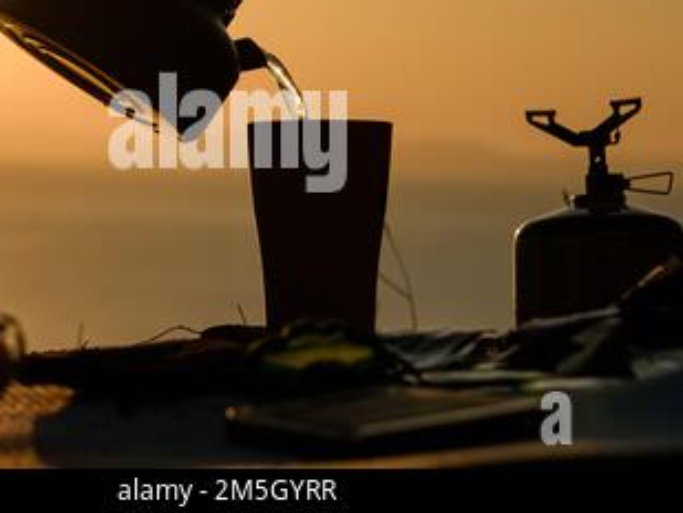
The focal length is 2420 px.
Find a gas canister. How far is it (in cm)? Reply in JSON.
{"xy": [593, 231], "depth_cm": 147.6}
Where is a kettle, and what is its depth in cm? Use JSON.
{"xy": [124, 7], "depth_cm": 138.0}
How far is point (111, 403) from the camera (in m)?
1.257
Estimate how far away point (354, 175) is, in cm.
150.4
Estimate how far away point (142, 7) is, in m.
1.380
